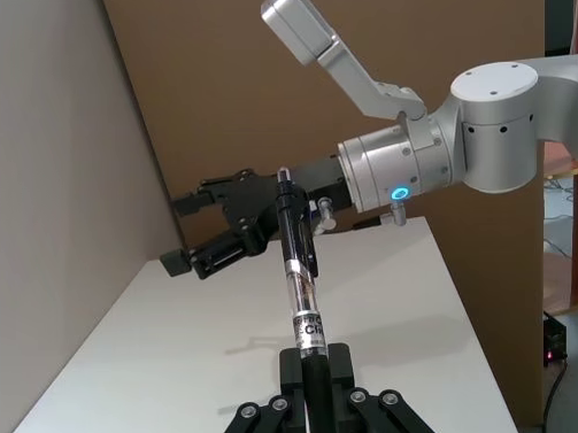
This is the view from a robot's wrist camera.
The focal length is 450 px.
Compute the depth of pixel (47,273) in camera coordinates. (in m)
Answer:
approximately 0.582 m
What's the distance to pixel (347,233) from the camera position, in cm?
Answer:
approximately 79.5 cm
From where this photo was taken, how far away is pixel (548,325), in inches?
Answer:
approximately 45.0 in
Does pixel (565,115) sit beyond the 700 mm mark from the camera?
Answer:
no
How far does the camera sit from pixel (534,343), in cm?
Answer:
approximately 90.4 cm
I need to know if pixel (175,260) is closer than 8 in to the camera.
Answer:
no
